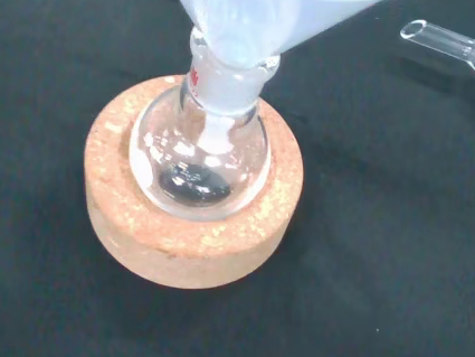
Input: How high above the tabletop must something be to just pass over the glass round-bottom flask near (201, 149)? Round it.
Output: Approx. 9 cm
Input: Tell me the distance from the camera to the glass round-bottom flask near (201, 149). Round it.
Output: Approx. 23 cm
